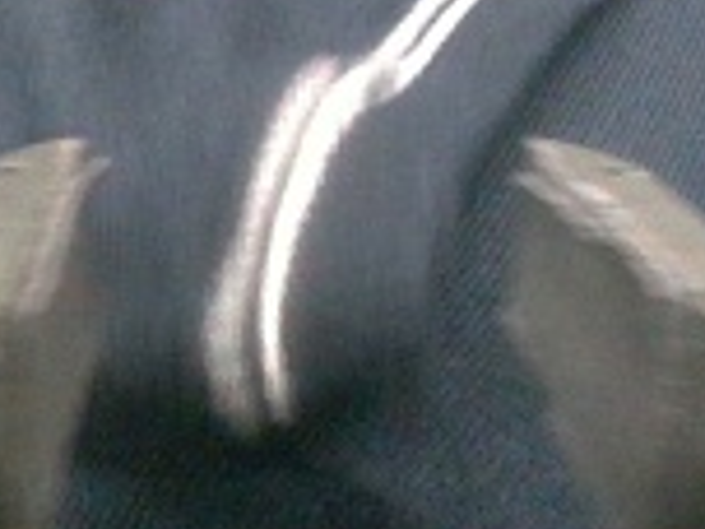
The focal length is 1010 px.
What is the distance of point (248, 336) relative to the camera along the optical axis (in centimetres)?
12.8

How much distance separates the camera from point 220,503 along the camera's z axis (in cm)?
12.0

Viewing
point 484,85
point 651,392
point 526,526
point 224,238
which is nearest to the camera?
point 651,392

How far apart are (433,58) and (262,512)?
82 millimetres

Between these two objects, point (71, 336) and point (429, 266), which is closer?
point (71, 336)

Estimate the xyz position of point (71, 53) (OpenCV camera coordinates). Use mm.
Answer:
(-48, -36, 167)

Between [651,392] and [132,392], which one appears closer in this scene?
[651,392]

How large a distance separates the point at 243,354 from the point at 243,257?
1.6cm

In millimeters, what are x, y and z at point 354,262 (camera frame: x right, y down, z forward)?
(0, 0, 138)

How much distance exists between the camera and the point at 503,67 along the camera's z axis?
0.555 ft

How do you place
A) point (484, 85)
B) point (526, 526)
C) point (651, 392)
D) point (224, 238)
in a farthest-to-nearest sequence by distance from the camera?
point (484, 85) → point (224, 238) → point (526, 526) → point (651, 392)

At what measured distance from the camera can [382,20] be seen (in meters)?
0.171

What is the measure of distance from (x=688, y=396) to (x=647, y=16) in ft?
0.403

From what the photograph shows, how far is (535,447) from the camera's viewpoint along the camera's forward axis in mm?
125

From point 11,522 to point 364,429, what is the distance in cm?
5.9

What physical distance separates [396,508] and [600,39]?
3.91 inches

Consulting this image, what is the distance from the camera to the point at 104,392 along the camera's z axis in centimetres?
12.8

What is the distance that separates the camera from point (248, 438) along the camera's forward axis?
12.4cm

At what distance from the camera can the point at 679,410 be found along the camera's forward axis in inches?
3.09

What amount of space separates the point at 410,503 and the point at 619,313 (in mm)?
44

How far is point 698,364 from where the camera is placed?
0.077m

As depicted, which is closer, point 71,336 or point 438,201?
point 71,336

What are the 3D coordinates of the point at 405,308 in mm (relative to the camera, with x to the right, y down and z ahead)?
(7, 6, 138)
